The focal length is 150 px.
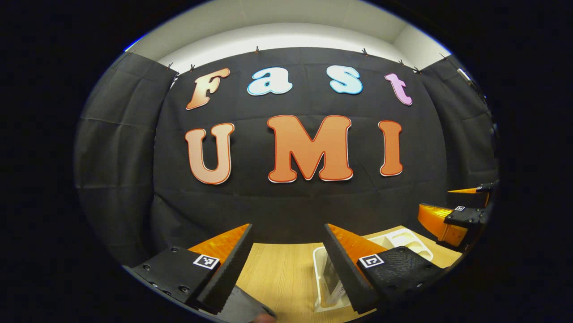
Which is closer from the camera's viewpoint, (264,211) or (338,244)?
(338,244)

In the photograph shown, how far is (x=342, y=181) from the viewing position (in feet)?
2.027

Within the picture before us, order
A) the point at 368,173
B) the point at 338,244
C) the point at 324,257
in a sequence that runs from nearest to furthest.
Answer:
1. the point at 338,244
2. the point at 324,257
3. the point at 368,173

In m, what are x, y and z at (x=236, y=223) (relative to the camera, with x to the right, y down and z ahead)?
(-0.266, 0.350, 0.680)

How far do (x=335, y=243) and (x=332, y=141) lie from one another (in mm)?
562

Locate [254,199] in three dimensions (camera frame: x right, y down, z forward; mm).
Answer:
(-146, 182, 653)

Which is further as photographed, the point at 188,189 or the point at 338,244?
the point at 188,189

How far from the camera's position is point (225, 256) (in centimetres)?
7.7

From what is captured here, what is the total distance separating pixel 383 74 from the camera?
1.772 ft

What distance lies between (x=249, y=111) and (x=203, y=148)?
0.315 metres

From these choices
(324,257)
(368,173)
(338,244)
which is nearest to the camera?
(338,244)

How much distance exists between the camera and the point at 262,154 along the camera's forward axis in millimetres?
629

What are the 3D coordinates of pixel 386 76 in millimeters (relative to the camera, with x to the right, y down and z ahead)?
(611, -609, 539)

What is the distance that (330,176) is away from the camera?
613 mm

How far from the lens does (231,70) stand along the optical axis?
0.617 metres

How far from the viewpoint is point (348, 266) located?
0.212 feet

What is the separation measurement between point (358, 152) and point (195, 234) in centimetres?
110.5

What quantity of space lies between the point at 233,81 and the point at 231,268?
0.845 metres

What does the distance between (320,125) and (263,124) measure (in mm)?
254

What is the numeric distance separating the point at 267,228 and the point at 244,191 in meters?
0.247

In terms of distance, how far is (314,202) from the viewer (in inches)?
25.23

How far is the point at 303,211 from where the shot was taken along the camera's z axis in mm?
649

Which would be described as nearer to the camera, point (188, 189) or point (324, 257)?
point (324, 257)
